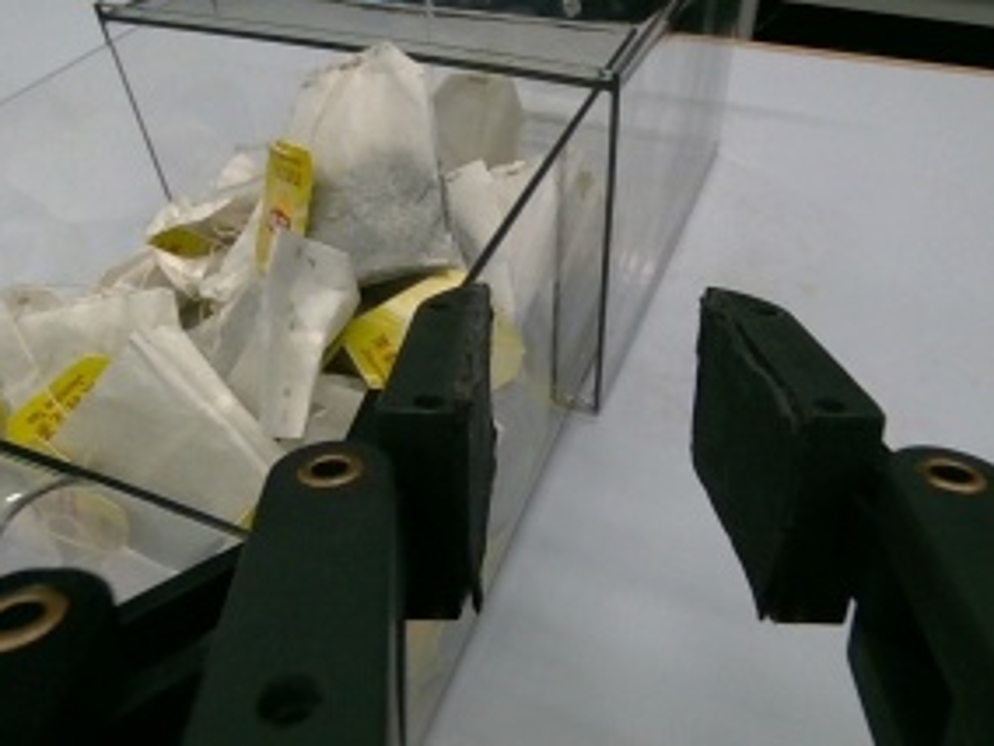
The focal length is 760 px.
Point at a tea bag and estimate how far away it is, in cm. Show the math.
Position in the image: (362, 110)
Edge pixels: (317, 174), (430, 152)
Apparent span = √((430 − 317)² + (174 − 152)²) = 115 px
Real span ≈ 2.7 cm
Depth = focal length × real span / apparent span = 760 × 2.7 / 115 = 17.8 cm
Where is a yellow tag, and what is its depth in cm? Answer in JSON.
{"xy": [33, 425], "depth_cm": 16.3}
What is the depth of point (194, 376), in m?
0.146
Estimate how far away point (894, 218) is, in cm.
32.1
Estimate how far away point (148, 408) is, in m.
0.144
